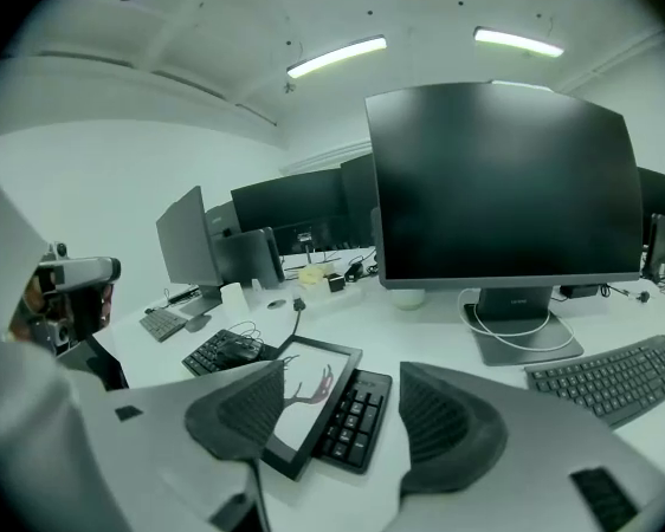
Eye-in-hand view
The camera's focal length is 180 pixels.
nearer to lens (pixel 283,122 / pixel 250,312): Pixel 250,312
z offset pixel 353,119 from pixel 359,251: 149.7 cm
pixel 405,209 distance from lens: 24.0 cm
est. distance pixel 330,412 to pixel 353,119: 364.1 cm
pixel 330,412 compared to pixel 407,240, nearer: Pixel 330,412
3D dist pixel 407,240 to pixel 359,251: 83.8 cm
